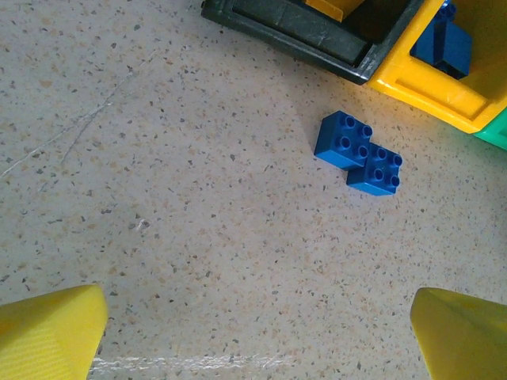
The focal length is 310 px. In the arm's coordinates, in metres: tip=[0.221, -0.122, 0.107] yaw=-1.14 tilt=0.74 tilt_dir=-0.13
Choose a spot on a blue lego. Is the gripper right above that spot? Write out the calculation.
Blue lego: at (344, 136)
Where the gripper would land: (186, 268)
Gap right in the picture ~ 0.100 m
Gap up in the picture ~ 0.085 m
Picture right, in the arm's axes = (cos(yaw), sin(yaw)) = (cos(-1.14), sin(-1.14)) = (0.418, -0.909)
Picture up, in the arm's axes = (-sin(yaw), cos(yaw)) = (0.909, 0.418)
Move = gap right * picture right + gap up * picture up = 0.100 * (0.418, -0.909) + 0.085 * (0.909, 0.418) = (0.119, -0.055) m
Target = tip + move = (0.221, -0.122) + (0.119, -0.055) = (0.340, -0.177) m
Distance to move = sqrt(0.119**2 + (-0.055)**2) = 0.131 m
Lined up (within 0.02 m)? 0.131 >= 0.02, so no
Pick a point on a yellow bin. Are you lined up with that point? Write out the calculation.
Yellow bin: at (469, 102)
Where the gripper would land: (186, 268)
Gap right in the picture ~ 0.206 m
Gap up in the picture ~ 0.120 m
Picture right, in the arm's axes = (cos(yaw), sin(yaw)) = (cos(-1.14), sin(-1.14)) = (0.418, -0.909)
Picture up, in the arm's axes = (-sin(yaw), cos(yaw)) = (0.909, 0.418)
Move = gap right * picture right + gap up * picture up = 0.206 * (0.418, -0.909) + 0.120 * (0.909, 0.418) = (0.195, -0.137) m
Target = tip + move = (0.221, -0.122) + (0.195, -0.137) = (0.416, -0.259) m
Distance to move = sqrt(0.195**2 + (-0.137)**2) = 0.238 m
Lined up (within 0.02 m)? 0.238 >= 0.02, so no
